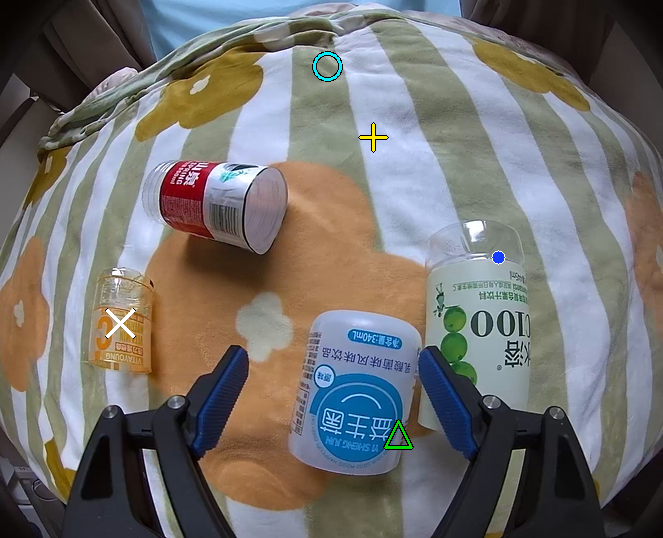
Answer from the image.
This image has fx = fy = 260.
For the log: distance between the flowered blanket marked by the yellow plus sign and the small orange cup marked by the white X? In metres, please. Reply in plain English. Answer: The distance separating the flowered blanket marked by the yellow plus sign and the small orange cup marked by the white X is roughly 0.272 meters.
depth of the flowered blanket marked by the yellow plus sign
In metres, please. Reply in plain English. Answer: The flowered blanket marked by the yellow plus sign has a depth from the camera of 0.214 meters.
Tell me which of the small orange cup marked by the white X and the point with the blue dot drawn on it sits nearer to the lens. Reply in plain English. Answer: In this photo, of the small orange cup marked by the white X and the point with the blue dot drawn on it, the one closer to the camera is the point with the blue dot drawn on it.
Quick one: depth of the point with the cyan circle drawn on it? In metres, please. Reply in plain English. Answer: The point with the cyan circle drawn on it is at a depth of 0.256 meters.
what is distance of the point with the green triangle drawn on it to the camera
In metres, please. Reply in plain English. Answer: Relative to the camera, the point with the green triangle drawn on it sits at a depth of 0.096 meters.
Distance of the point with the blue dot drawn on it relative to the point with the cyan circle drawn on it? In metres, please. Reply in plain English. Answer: The point with the cyan circle drawn on it and the point with the blue dot drawn on it are 0.334 meters apart.
